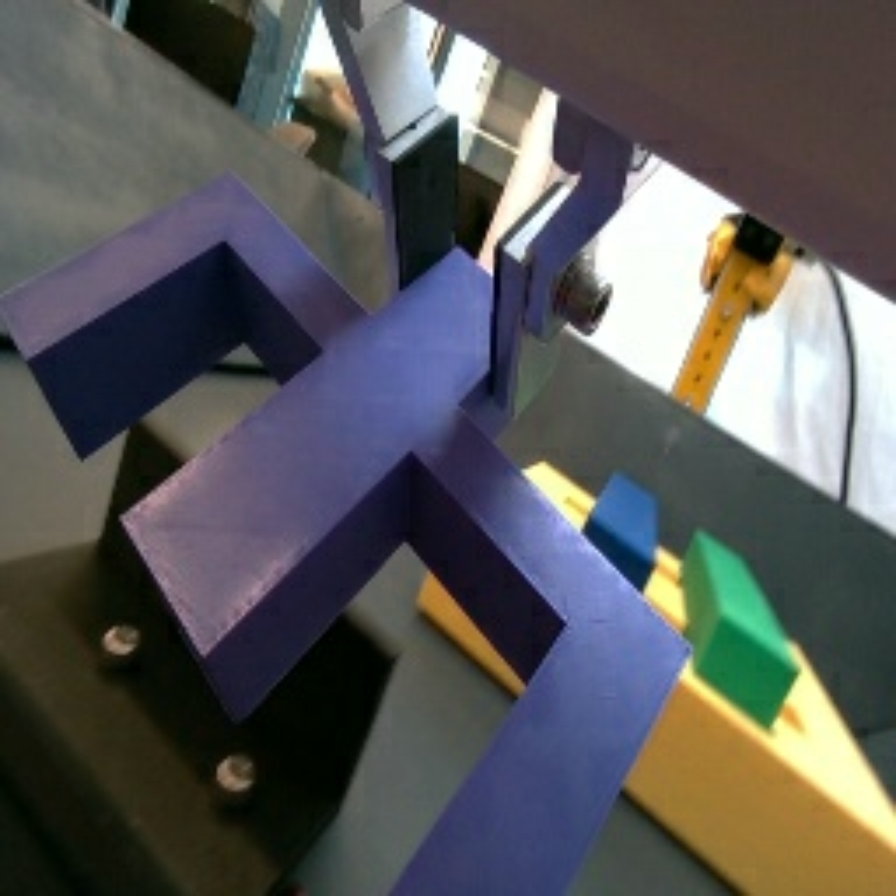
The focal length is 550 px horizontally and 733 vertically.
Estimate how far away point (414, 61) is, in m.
0.189
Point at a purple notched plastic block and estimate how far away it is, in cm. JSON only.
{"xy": [260, 544], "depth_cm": 15.4}
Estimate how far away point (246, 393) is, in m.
0.438
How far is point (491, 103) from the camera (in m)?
3.163
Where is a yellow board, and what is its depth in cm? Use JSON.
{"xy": [796, 806], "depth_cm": 23.4}
